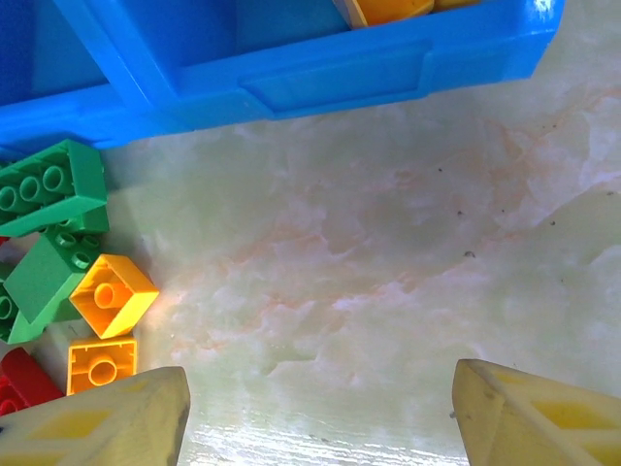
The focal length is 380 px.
Measured in 3D, the distance from the spot at x=244, y=151 to the containers at x=329, y=83 is 2.9 inches.
Looking through the camera, the spot at x=244, y=151 is about 8.2 inches away.
Of the pair the spot at x=444, y=416 and the spot at x=90, y=362, the one farther out is the spot at x=90, y=362.
Taking depth into account, the spot at x=90, y=362 and the spot at x=141, y=38 are 6.3 inches apart.
The 3D distance between the spot at x=565, y=424 and the spot at x=444, y=416 comes to 4.2 inches.
The actual distance between the spot at x=393, y=370 and the spot at x=174, y=179 is close to 6.2 inches.
